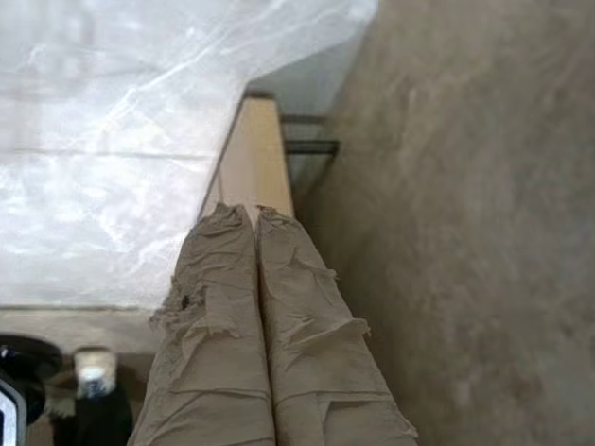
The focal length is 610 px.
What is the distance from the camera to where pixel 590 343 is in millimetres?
415

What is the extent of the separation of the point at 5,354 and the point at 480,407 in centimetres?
115.7

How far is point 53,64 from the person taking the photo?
0.73 metres

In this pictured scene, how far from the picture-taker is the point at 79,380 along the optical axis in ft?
4.99

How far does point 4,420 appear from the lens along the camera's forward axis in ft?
1.03

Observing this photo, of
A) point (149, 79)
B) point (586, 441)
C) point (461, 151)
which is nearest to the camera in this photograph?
point (586, 441)

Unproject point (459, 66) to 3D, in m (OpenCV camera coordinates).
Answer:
(0.137, -0.135, 0.570)

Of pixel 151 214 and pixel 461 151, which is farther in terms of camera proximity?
pixel 151 214

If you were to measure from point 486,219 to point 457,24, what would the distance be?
0.18 metres

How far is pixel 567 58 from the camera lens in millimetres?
448

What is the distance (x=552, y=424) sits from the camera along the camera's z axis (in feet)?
1.44

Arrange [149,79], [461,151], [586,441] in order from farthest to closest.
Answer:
[149,79] > [461,151] > [586,441]

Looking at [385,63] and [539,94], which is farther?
[385,63]

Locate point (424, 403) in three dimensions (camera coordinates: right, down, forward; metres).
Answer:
(0.119, 0.174, 0.598)

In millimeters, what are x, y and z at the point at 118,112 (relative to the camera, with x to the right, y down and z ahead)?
(-244, -150, 812)

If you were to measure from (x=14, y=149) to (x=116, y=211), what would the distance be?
21.2 centimetres

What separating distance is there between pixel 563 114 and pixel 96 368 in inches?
52.76

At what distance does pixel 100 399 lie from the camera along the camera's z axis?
1.57 metres

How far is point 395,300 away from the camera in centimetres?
66.3

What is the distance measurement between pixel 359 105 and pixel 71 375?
114.5 centimetres

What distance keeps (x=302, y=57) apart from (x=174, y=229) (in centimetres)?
43.0

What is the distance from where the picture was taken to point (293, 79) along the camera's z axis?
0.81 metres
